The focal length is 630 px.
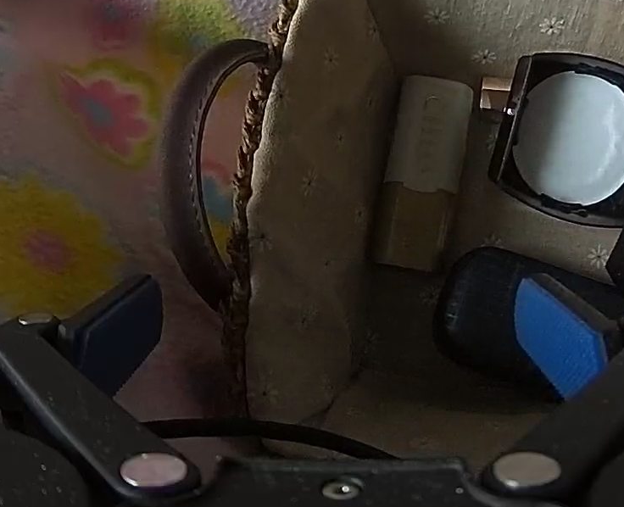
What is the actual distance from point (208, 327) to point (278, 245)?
0.105 ft

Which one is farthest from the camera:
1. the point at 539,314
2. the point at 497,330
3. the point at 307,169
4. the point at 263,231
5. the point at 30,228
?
the point at 497,330

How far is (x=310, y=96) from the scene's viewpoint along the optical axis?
0.201 m

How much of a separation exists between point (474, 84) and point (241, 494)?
0.764 feet

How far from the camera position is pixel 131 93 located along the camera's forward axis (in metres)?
0.269

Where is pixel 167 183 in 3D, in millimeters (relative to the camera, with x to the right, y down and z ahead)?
(-37, -17, 160)

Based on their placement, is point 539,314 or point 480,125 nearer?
point 539,314

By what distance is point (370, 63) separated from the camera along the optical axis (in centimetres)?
23.4

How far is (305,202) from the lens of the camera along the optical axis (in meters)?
0.202

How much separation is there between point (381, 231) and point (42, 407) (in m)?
0.187

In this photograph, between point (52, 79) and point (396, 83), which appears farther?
point (396, 83)

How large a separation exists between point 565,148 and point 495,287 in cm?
6.5

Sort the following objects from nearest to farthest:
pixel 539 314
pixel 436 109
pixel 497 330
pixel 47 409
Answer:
pixel 47 409 → pixel 539 314 → pixel 497 330 → pixel 436 109

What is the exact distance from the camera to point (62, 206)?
6.74 inches

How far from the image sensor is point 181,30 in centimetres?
26.0

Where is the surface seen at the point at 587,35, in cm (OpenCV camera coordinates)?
(10.9, -8.3, 22.1)

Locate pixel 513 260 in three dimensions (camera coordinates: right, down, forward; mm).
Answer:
(75, 4, 230)

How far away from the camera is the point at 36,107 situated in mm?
191

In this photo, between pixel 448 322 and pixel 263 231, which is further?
pixel 448 322

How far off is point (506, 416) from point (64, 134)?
0.644 feet

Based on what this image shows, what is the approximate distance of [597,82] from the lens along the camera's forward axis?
0.752 ft

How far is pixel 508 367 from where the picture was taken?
22.5 cm

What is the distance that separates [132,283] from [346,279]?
0.379 feet
